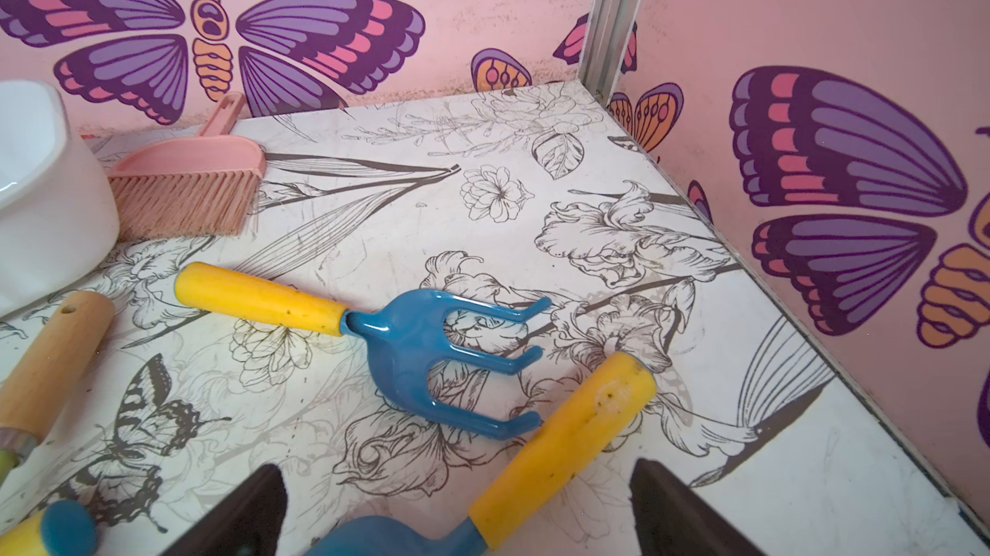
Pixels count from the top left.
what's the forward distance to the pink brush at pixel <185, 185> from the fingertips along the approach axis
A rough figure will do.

9 in

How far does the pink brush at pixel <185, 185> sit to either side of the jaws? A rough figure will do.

8 in to the left

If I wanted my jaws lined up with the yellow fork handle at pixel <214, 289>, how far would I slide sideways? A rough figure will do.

5 in to the left

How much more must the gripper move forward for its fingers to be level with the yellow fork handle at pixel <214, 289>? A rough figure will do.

5 in

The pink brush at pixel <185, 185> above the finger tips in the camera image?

yes

